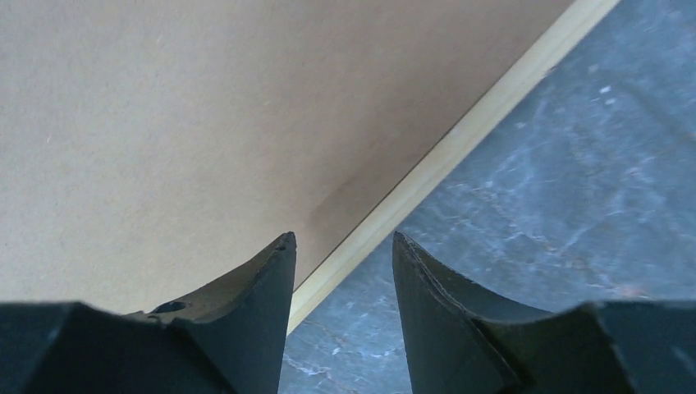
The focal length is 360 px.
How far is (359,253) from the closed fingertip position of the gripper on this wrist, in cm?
3.5

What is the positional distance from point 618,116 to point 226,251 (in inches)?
8.36

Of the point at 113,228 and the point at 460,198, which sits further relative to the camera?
the point at 460,198

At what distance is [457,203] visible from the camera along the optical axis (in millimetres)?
192

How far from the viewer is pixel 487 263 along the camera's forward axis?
0.683 ft

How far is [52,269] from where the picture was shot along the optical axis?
0.17m

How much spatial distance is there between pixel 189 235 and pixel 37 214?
68mm

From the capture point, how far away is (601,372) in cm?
3.3

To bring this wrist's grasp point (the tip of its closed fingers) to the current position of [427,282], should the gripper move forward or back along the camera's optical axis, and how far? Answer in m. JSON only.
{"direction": "back", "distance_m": 0.059}

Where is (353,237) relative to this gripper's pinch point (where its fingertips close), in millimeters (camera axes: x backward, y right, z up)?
(-29, 5, -2)

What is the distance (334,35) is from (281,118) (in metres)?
0.04

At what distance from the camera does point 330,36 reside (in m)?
0.15

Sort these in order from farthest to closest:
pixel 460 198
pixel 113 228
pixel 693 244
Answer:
pixel 693 244 > pixel 460 198 > pixel 113 228

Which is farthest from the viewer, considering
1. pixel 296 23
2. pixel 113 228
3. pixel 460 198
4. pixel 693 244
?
pixel 693 244

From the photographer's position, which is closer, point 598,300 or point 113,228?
point 113,228

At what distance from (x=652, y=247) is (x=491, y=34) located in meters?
0.17

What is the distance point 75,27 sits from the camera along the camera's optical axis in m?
0.14

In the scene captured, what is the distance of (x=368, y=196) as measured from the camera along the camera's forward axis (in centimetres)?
17.2

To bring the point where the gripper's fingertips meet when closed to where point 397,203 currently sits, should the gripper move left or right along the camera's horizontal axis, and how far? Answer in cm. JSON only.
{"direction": "right", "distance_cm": 2.6}

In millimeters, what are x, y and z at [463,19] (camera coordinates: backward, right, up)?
(-149, 50, 76)

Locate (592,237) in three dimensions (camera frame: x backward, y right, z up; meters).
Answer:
(-0.209, 0.146, -0.023)

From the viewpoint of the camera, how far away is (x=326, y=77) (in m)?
0.15

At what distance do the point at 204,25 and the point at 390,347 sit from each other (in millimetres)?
203

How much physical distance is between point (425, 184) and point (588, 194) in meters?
0.10

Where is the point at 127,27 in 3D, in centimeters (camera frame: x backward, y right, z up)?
(-13.9, -8.6, 6.8)

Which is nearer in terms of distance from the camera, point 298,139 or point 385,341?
point 298,139

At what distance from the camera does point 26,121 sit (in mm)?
148
